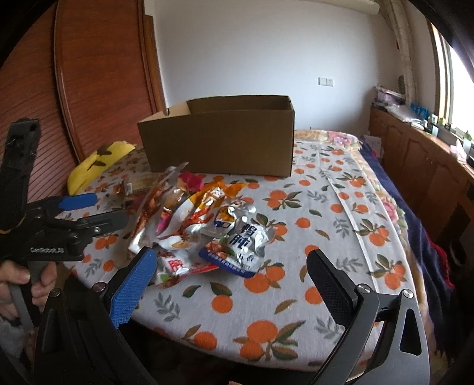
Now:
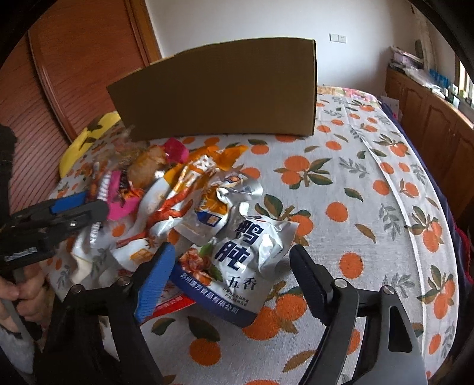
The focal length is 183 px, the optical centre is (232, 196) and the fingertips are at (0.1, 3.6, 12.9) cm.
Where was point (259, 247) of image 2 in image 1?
[255, 237]
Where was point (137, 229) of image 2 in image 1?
[171, 230]
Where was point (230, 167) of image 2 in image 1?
[234, 196]
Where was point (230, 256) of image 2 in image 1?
[238, 242]
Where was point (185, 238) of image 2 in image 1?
[207, 235]
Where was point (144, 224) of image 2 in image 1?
[179, 227]
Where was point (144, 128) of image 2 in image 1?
[164, 164]
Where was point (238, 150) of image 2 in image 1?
[240, 186]
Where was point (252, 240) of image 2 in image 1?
[251, 233]
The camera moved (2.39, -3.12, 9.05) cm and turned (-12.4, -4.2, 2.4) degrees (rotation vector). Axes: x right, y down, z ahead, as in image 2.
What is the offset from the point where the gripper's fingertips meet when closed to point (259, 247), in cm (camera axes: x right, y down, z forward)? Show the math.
Match in image 1: (255, 237)
Lens distortion: small
Without the rotation = (255, 237) rotated by (12.4, 4.2, -2.4) degrees = (269, 196)
Shift in y = 196 - 247 = -51 px
Pixels from centre = 196 - 196 = 0 px
Depth = (focal length × move down - pixels from centre × move ahead) / shift = (183 × (-3.12) - 0 × 9.05) / (-51) = (-570.96 - 0) / (-51) = -570.96 / (-51) = 11.2 cm
Right of the camera = (x - centre x) × depth / focal length = (259 - 232) × 11.2 / 183 = 1.7 cm
Down from the camera = (y - centre y) × depth / focal length = (247 - 196) × 11.2 / 183 = 3.1 cm
Offset = (right, down, depth) - fingertips = (1.7, 3.1, 11.2) - (0.1, 3.6, 12.9) = (1.6, -0.5, -1.7) cm
Between the fingers? yes
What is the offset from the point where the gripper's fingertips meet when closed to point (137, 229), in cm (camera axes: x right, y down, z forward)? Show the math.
Match in image 1: (171, 230)
Lens distortion: too large to triangulate
Depth by eye ≈ 15.1 cm
Right of the camera ≈ -8.8 cm
Down from the camera ≈ 3.1 cm
Offset = (right, down, depth) - fingertips = (-8.8, 3.1, 15.1) - (0.1, 3.6, 12.9) = (-8.9, -0.5, 2.2) cm
Between the fingers? no
